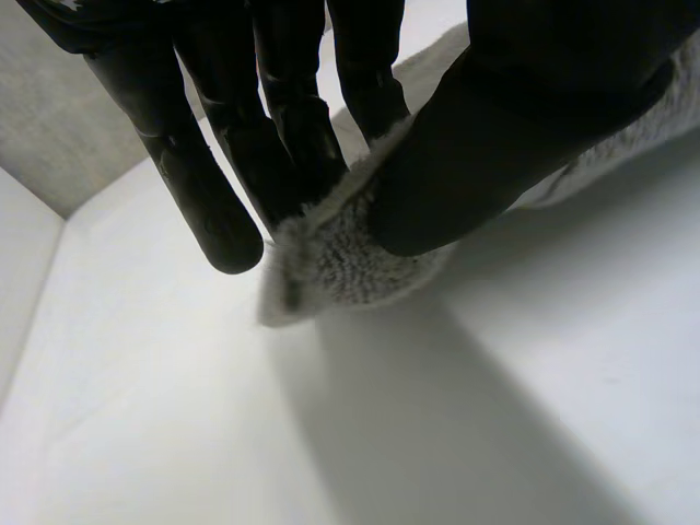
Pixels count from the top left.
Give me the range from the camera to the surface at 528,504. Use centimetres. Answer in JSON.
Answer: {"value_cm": 14.9}
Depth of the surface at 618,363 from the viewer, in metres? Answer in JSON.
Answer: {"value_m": 0.166}
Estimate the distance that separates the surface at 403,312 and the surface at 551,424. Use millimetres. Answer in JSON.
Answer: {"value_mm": 89}
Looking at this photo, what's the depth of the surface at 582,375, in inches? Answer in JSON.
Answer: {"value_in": 6.6}
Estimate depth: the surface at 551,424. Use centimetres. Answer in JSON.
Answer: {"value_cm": 16.2}
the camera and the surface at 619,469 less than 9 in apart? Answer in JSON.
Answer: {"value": true}
